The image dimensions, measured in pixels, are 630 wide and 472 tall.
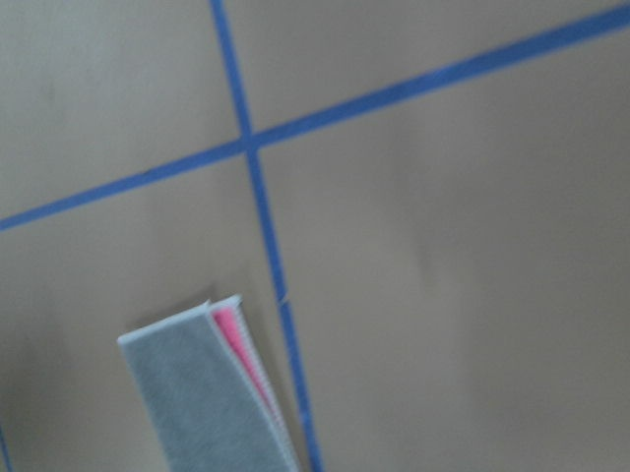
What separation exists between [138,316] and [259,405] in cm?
12.6

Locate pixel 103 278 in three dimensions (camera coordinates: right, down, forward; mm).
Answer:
(-177, 37, 380)

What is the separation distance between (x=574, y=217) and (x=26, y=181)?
0.428 meters

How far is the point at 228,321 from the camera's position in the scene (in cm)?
32.3

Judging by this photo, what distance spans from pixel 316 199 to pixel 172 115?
126 mm

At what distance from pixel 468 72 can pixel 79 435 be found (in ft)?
1.488

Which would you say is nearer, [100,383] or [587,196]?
[587,196]

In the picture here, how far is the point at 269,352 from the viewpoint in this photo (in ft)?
1.028

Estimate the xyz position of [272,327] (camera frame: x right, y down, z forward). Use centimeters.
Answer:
(-2.9, 6.4, 30.9)

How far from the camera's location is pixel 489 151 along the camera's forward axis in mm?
236

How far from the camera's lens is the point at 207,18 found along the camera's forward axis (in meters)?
0.296

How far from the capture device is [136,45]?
1.068 feet

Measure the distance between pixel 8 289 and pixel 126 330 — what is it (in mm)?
159

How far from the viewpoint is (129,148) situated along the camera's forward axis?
1.129 feet

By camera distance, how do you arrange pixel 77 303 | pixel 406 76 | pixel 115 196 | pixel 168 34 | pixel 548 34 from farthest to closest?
pixel 77 303, pixel 115 196, pixel 168 34, pixel 406 76, pixel 548 34

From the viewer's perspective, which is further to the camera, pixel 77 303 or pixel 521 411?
pixel 77 303

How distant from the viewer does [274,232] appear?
298 millimetres

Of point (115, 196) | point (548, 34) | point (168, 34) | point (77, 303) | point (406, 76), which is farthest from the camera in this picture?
point (77, 303)

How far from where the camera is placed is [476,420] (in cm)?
25.8

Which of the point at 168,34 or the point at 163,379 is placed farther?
the point at 163,379

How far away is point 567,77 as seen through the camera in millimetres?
215

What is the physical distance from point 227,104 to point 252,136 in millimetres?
28

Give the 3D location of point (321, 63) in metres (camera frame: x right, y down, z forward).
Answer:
(0.004, -0.101, 0.267)
